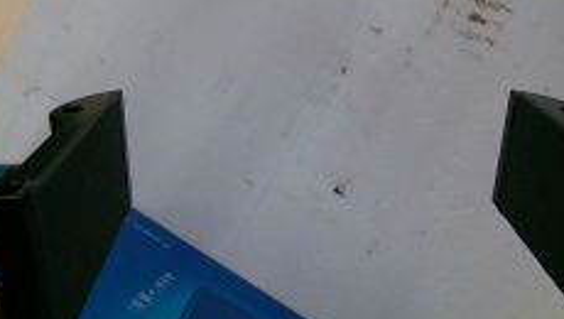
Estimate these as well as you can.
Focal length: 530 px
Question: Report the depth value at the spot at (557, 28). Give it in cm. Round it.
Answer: approx. 32cm

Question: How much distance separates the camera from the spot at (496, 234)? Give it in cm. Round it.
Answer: approx. 33cm

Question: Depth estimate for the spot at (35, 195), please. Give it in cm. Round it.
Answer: approx. 7cm

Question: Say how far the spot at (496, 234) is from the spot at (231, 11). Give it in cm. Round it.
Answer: approx. 22cm

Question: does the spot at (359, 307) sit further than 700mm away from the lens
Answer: nope

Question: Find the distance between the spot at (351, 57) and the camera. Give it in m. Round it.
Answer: approx. 0.33m

